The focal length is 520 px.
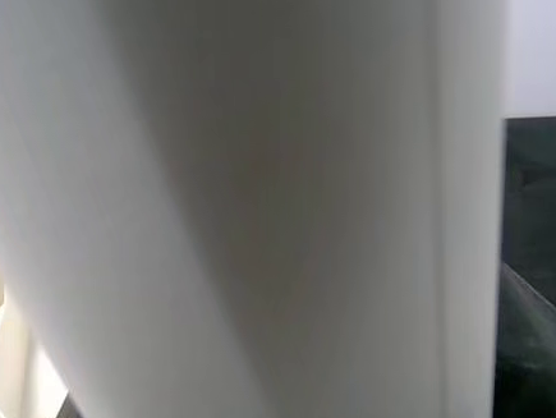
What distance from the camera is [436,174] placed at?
0.051m

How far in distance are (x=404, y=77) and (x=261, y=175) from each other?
15mm

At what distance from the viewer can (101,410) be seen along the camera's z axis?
0.190 feet

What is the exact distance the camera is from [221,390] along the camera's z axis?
57mm

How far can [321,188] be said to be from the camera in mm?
49

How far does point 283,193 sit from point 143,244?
0.014 m

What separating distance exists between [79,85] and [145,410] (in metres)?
0.036

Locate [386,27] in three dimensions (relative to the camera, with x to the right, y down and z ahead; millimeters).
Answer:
(9, -15, 45)

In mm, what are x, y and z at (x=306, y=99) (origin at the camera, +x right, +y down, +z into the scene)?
(2, -10, 45)

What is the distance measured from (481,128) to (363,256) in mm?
17

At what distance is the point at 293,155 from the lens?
0.154ft

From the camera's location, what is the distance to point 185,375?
0.182 ft

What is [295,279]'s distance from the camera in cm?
5.2

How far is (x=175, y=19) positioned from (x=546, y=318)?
62 millimetres

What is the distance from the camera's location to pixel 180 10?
4.2 centimetres

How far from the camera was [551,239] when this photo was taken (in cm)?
35.3

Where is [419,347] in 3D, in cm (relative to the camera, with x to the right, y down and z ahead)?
(1.6, 1.5, 5.7)
